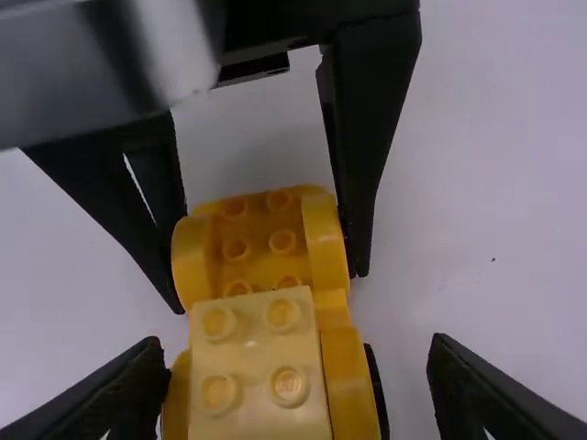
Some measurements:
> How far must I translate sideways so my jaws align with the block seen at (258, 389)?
left: 0.9 centimeters
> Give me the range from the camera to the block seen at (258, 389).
8.4 centimeters
